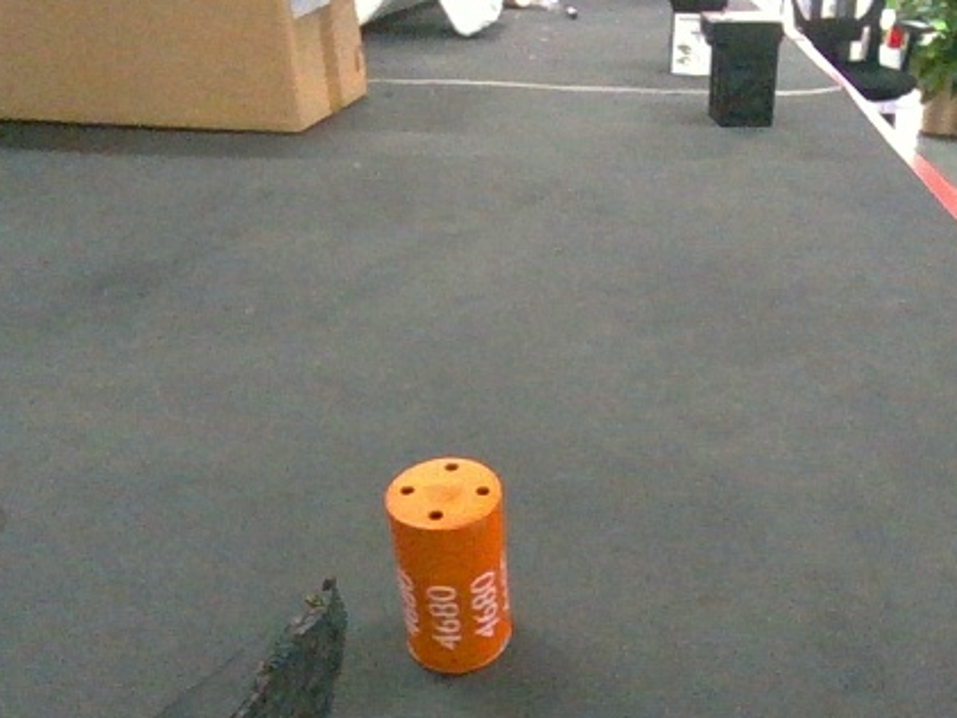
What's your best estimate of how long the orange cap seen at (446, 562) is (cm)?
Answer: About 9.1 cm.
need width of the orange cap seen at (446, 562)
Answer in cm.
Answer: My estimate is 4.2 cm.
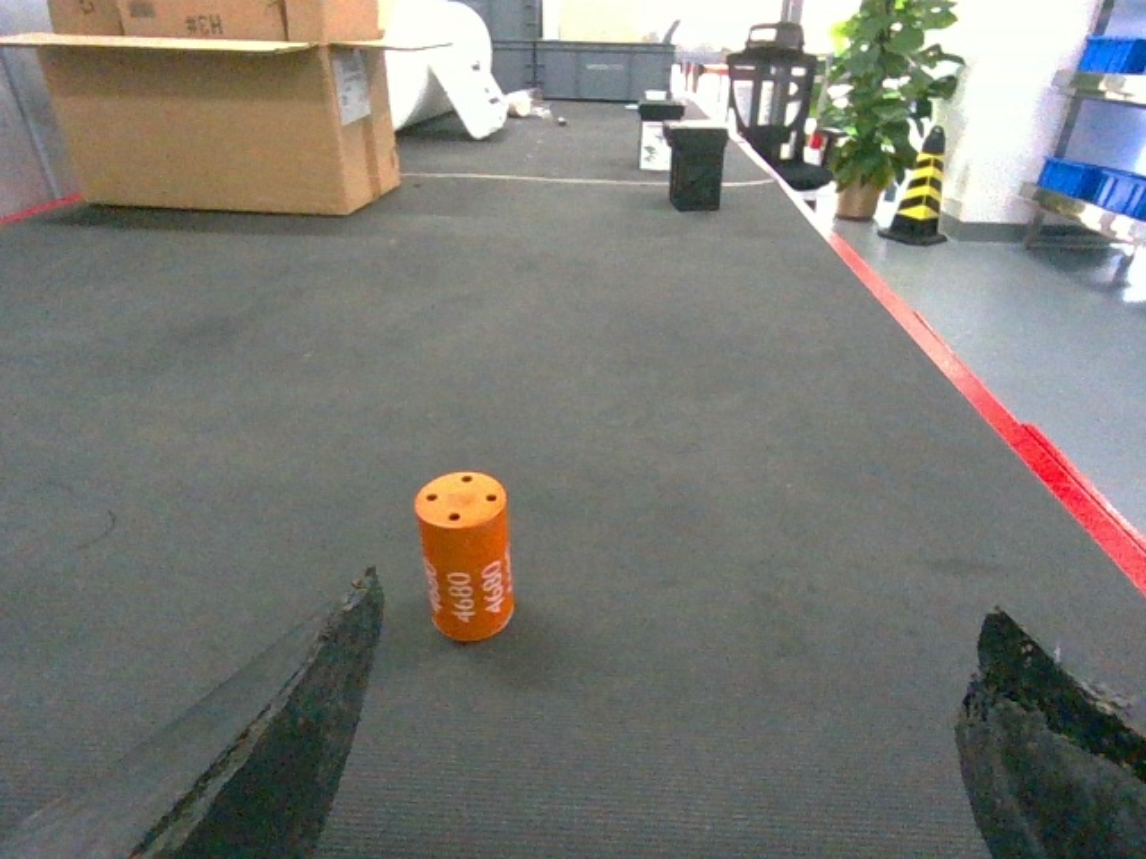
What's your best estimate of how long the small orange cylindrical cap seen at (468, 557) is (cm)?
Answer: About 9.1 cm.
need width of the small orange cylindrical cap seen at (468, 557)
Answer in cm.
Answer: My estimate is 4.3 cm.
